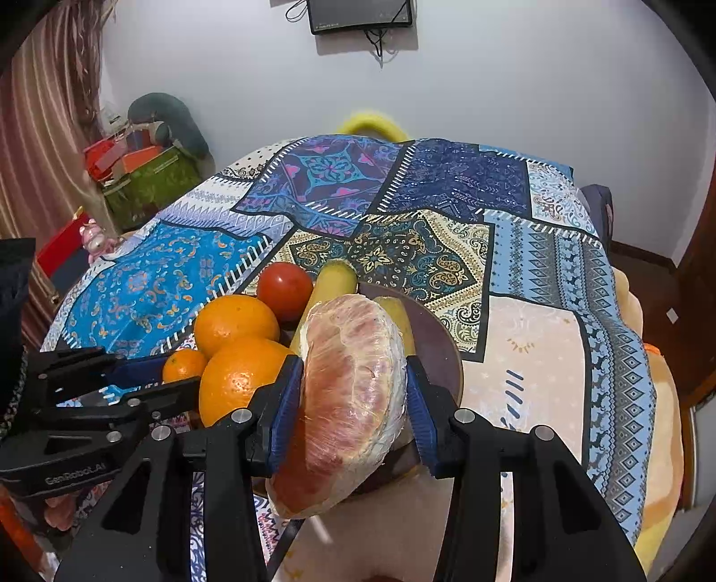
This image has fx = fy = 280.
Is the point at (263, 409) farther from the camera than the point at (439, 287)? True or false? false
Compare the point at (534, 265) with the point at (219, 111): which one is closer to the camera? the point at (534, 265)
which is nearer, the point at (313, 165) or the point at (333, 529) the point at (333, 529)
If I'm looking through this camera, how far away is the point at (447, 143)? around 16.6 inches
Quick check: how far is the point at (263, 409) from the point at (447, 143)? around 19.9 inches
